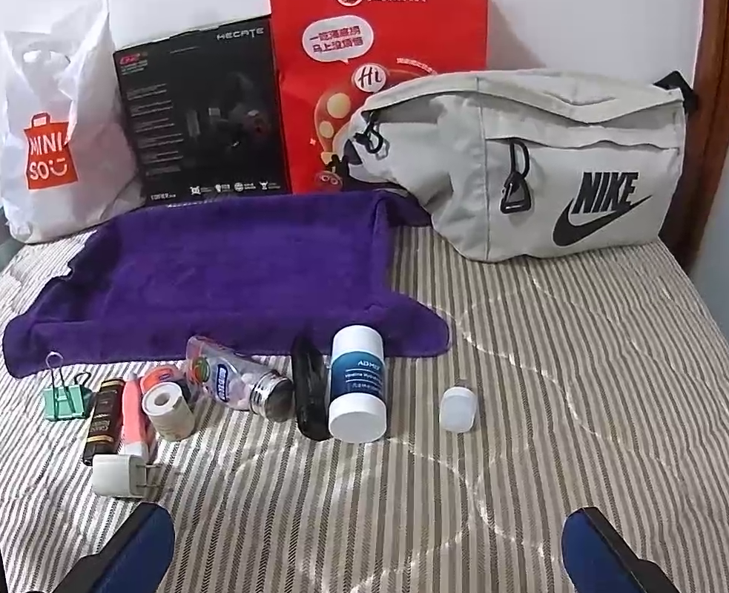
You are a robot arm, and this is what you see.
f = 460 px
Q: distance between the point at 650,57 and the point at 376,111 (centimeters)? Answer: 42.2 centimeters.
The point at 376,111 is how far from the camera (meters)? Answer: 0.423 meters.
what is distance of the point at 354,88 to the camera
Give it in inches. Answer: 18.4 inches.
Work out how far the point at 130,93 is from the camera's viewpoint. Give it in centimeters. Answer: 49.2 centimeters.
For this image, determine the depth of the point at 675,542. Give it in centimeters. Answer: 20.4 centimeters.
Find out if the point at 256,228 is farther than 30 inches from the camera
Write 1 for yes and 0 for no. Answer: 0
